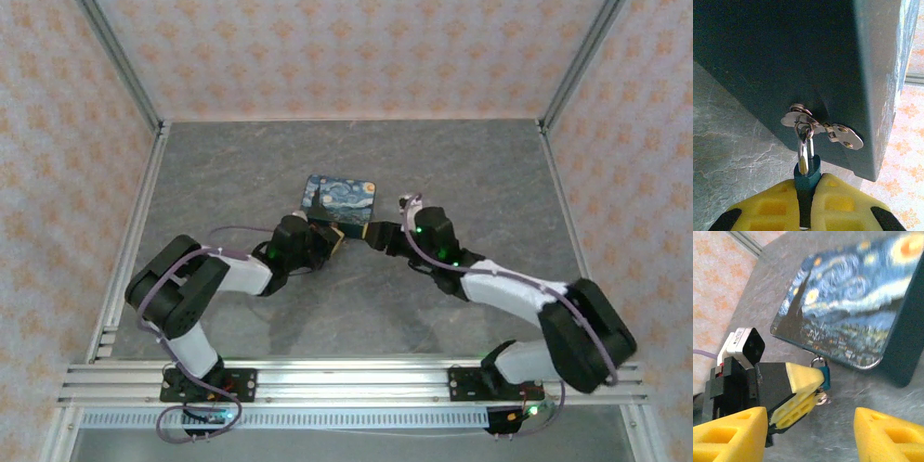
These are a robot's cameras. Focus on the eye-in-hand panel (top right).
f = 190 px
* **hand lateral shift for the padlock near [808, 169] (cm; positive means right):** +0.1
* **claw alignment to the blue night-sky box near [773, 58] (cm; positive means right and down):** -1.1, -6.2
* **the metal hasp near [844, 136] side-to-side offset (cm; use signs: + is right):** +1.7
